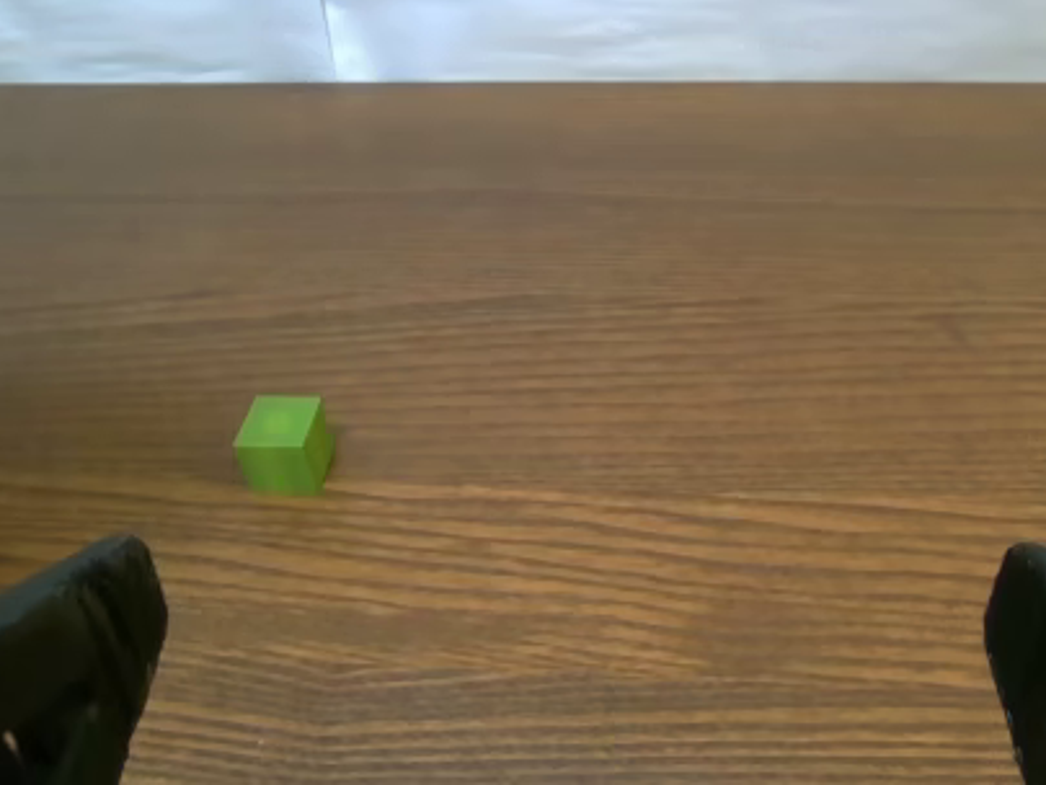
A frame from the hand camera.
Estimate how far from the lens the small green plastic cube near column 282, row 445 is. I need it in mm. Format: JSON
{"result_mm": 314}

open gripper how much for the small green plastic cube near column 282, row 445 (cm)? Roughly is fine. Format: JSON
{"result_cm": 3}

